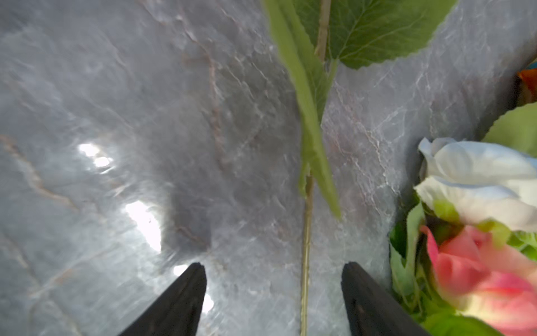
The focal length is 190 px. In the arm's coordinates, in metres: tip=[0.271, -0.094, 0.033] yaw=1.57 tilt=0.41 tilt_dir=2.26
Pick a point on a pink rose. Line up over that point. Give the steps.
Pink rose: at (485, 278)
Going straight down, the gripper lands at: (258, 245)
Gap right in the picture ≈ 0.116 m
Gap up in the picture ≈ -0.011 m
Picture right, in the arm's axes = (cos(yaw), sin(yaw)) = (cos(1.57), sin(1.57)) = (0.001, 1.000)
Picture up, in the arm's axes = (-sin(yaw), cos(yaw)) = (-1.000, 0.001)
Move = gap right × picture right + gap up × picture up = 0.116 × (0.001, 1.000) + (-0.011) × (-1.000, 0.001) = (0.011, 0.116) m
Goal = tip + move = (0.271, -0.094) + (0.011, 0.116) = (0.282, 0.022) m
Length of the move = √(0.011² + 0.116²) = 0.117 m
Lined up before moving (within 0.02 m)? 0.117 ≥ 0.02, so no
